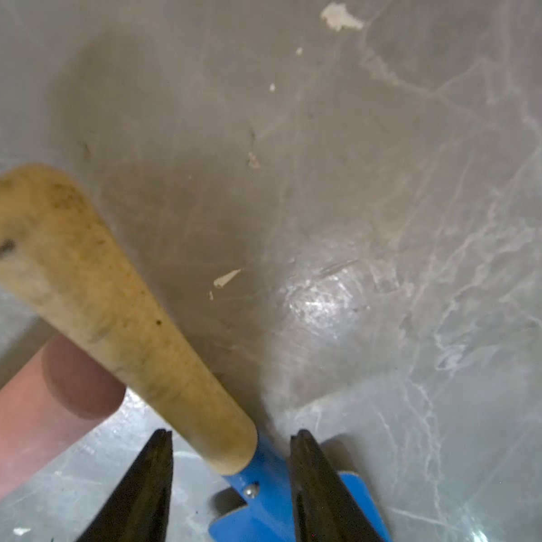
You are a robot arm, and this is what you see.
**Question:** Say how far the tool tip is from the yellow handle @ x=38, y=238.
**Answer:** 0.078 metres.

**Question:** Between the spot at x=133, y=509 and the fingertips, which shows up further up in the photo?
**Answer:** The fingertips.

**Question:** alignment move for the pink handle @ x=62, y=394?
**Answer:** 0.041 metres left, 0.029 metres up.

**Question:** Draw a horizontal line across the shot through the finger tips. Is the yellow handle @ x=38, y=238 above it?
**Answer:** Yes.

